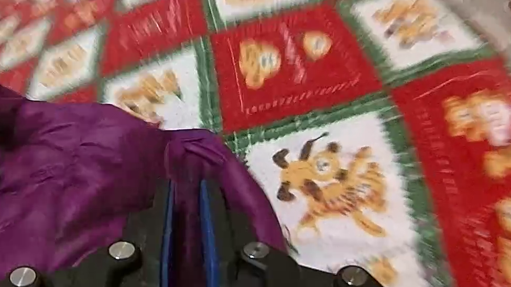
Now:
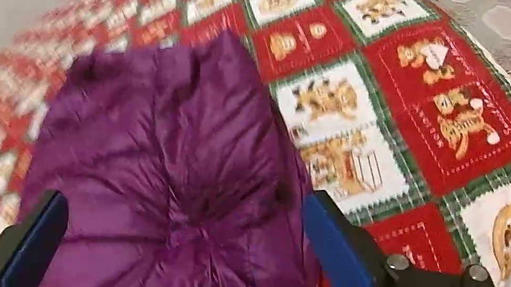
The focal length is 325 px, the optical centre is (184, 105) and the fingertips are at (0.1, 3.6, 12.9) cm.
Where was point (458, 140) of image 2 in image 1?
out of view
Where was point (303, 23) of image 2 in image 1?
[293, 29]
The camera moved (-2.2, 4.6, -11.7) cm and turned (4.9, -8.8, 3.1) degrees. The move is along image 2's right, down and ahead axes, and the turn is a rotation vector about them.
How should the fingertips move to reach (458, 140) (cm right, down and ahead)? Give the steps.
In image 1: out of view, so can't triangulate
Depth by eye: about 14.8 cm
Right of the camera: about 17.2 cm
Down from the camera: about 2.2 cm
Offset = (right, down, depth) - fingertips = (17.2, 2.2, 14.8) - (0.1, 3.6, 12.9) = (17.1, -1.4, 1.9) cm
Between the fingers? no
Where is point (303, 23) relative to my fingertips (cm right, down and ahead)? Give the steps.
In image 1: (293, 29)
Lens distortion: too large to triangulate
Depth by eye: about 31.5 cm
Right of the camera: about 12.5 cm
Down from the camera: about -8.5 cm
Offset = (right, down, depth) - fingertips = (12.5, -8.5, 31.5) - (0.1, 3.6, 12.9) = (12.4, -12.1, 18.6) cm
Between the fingers? no
